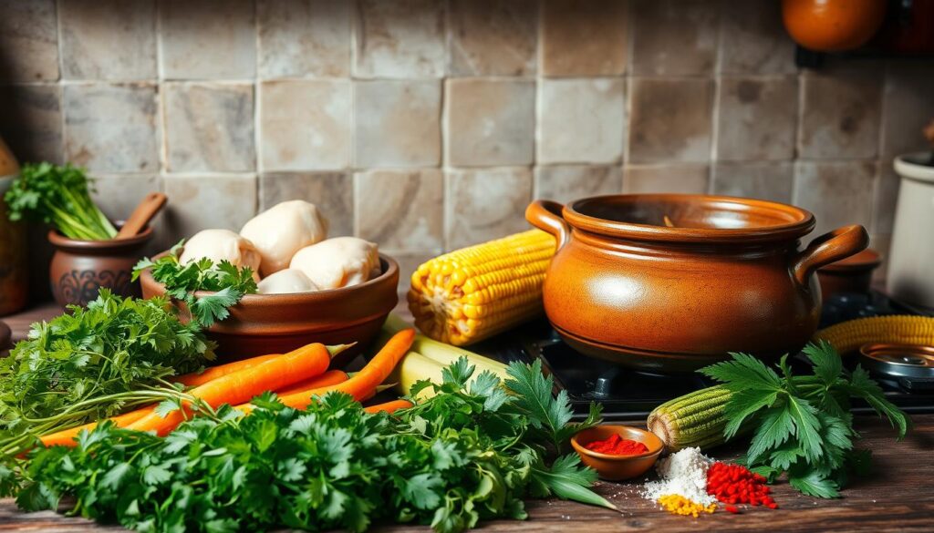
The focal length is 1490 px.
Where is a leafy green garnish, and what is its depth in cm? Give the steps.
Pixel: (802, 416)
Edge pixels: (700, 372), (902, 436)
Span in pixels = √((902 − 700)² + (436 − 372)²) = 212 px
Actual span ≈ 16.5 cm
Depth = focal length × actual span / span in pixels = 1490 × 16.5 / 212 = 116.0 cm
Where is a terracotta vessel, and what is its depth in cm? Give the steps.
Pixel: (683, 275)
Edge pixels: (545, 278), (859, 251)
Span in pixels = √((859 − 545)² + (278 − 251)²) = 315 px
Actual span ≈ 26.4 cm
Depth = focal length × actual span / span in pixels = 1490 × 26.4 / 315 = 124.9 cm
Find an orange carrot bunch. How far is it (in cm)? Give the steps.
Pixel: (265, 377)
Edge pixels: (41, 439), (411, 343)
Span in pixels = √((411 − 41)² + (439 − 343)²) = 382 px
Actual span ≈ 31.9 cm
Depth = focal length × actual span / span in pixels = 1490 × 31.9 / 382 = 124.4 cm
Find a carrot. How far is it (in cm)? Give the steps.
Pixel: (248, 384)
Edge pixels: (129, 428), (346, 346)
Span in pixels = √((346 − 129)² + (428 − 346)²) = 232 px
Actual span ≈ 19.2 cm
Depth = focal length × actual span / span in pixels = 1490 × 19.2 / 232 = 123.3 cm
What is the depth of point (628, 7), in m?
1.67
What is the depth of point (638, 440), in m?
1.17
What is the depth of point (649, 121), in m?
1.71
